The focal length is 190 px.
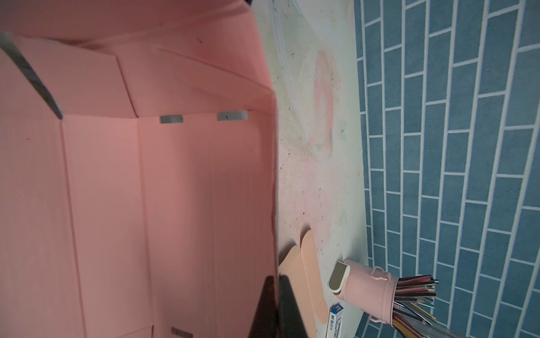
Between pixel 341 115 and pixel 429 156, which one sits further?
pixel 429 156

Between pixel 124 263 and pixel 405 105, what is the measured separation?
0.584m

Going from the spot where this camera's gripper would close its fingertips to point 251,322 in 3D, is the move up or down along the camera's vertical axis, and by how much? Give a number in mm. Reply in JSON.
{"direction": "down", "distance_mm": 37}

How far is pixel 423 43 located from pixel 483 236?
1.444 ft

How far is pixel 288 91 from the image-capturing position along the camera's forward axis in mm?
282

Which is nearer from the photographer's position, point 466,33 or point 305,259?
point 305,259

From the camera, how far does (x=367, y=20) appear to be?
1.510 ft

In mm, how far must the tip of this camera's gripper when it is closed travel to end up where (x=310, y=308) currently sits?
337

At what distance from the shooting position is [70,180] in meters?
0.117

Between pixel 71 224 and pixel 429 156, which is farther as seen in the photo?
pixel 429 156

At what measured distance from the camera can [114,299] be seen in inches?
5.35

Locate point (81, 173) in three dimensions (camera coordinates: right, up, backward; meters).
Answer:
(-0.124, 0.002, -0.122)

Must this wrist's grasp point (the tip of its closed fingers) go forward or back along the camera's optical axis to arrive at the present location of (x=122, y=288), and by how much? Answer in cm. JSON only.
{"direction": "forward", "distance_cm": 4.6}

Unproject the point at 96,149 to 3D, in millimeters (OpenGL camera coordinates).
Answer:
(-122, 17, -130)

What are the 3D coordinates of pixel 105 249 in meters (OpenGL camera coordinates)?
(-0.118, -0.048, -0.133)

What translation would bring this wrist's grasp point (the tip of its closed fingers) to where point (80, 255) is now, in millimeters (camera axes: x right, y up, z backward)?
(-123, 4, -27)

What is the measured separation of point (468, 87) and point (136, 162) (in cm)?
58.1

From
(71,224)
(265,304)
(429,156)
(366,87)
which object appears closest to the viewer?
(265,304)

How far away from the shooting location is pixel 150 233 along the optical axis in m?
0.155

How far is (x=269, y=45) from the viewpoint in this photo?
0.814 ft

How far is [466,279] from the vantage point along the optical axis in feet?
1.660

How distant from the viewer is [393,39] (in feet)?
1.445

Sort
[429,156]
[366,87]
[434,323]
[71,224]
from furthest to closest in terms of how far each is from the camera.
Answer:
[434,323] → [366,87] → [429,156] → [71,224]

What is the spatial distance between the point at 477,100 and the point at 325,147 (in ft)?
1.065

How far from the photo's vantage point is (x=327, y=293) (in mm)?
422

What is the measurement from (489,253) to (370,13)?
1.986 feet

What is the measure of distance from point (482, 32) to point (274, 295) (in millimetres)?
563
